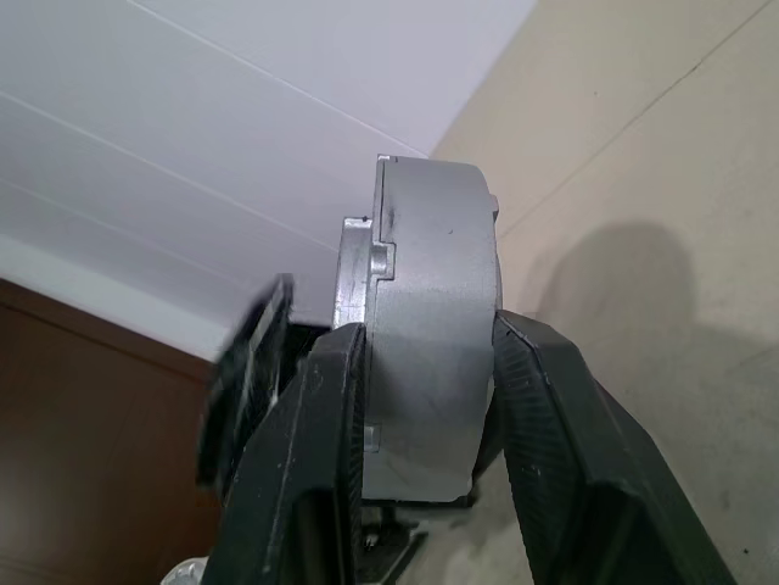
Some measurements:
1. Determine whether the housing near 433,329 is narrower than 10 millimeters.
No.
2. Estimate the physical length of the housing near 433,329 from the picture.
close to 8.4 centimeters
